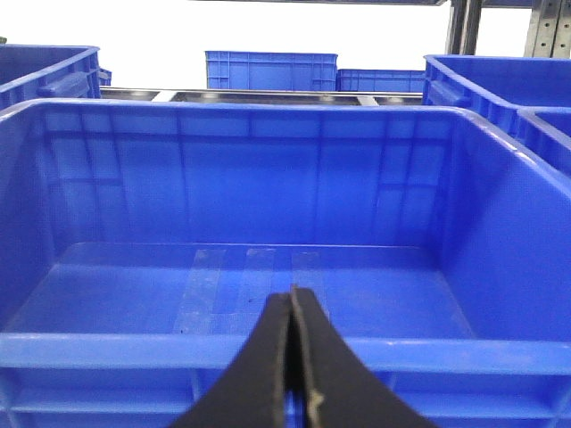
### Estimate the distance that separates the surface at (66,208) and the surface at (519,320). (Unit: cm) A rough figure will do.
42 cm

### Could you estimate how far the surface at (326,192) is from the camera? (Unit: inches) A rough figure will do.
18 in

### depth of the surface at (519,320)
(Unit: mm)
305 mm

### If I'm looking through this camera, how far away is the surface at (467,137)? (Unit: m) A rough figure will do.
0.39 m

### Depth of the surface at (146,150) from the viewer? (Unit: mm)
427 mm

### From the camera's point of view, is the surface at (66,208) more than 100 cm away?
No

